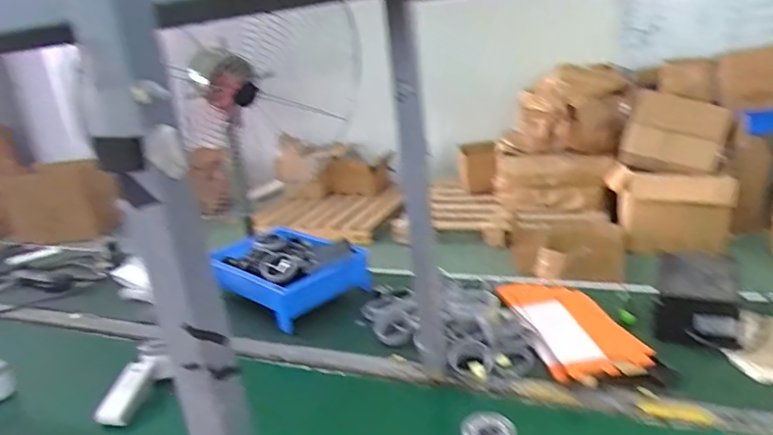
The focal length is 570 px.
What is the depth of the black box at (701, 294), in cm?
87.3
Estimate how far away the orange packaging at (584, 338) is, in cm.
90.0
